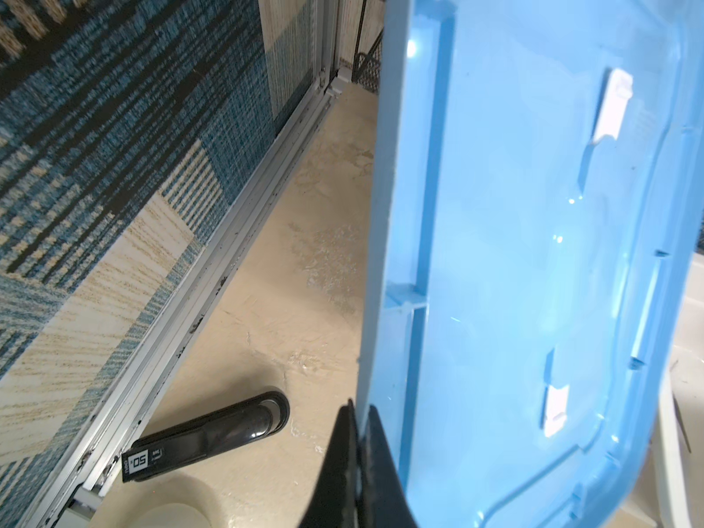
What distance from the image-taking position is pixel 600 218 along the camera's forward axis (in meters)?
0.139

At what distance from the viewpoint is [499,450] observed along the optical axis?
14.2 cm

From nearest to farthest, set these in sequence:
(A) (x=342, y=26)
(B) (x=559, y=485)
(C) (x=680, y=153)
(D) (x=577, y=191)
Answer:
1. (D) (x=577, y=191)
2. (C) (x=680, y=153)
3. (B) (x=559, y=485)
4. (A) (x=342, y=26)

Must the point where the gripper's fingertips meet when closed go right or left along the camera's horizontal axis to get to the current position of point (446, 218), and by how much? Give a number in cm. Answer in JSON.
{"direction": "right", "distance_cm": 2.9}

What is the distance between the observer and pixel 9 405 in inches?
10.04

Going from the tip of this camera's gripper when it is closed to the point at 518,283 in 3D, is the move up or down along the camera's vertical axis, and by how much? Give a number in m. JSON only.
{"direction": "up", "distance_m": 0.041}

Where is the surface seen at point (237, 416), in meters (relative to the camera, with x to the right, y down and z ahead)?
(-0.108, 0.134, 0.286)

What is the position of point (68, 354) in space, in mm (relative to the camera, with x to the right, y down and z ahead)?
(-268, 80, 290)

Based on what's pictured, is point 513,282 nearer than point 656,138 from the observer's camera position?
Yes

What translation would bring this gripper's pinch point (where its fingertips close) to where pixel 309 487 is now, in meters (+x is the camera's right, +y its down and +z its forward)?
(-0.048, 0.178, 0.233)

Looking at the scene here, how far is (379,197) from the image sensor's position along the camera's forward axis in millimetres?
73

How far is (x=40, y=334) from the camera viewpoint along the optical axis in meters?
0.251

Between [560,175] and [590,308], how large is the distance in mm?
78

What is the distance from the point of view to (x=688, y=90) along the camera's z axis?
5.52 inches

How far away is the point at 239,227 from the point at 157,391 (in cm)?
21.1

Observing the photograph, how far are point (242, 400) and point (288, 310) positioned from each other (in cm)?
10.5

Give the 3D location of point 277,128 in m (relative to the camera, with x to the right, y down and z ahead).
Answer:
(-0.126, -0.214, 0.498)

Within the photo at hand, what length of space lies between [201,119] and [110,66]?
4.28 inches

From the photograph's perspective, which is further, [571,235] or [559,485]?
[559,485]

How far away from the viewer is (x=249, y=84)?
1.203 feet

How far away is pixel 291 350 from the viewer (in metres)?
0.364

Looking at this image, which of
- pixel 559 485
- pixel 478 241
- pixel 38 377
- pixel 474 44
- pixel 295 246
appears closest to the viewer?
pixel 474 44

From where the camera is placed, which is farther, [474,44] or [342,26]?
[342,26]

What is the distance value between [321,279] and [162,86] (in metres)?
0.245

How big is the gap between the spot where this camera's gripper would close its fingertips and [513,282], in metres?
0.080

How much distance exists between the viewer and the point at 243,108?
37.5cm

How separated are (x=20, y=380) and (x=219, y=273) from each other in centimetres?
20.1
